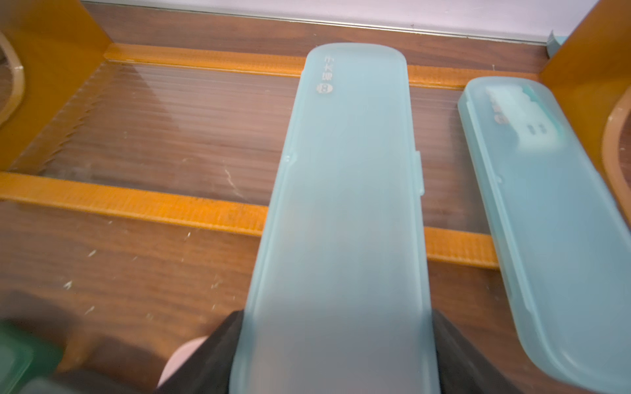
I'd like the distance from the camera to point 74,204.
About 17.4 cm.
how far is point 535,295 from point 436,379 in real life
About 9.3 cm.
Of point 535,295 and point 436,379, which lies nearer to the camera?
Point 436,379.
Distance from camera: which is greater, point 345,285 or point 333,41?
Point 333,41.
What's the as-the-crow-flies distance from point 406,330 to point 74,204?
About 24.9 cm.
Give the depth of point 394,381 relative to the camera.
About 7.7 cm.
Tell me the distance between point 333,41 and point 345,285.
About 33.4 cm.
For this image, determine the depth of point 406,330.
About 8.3 cm.
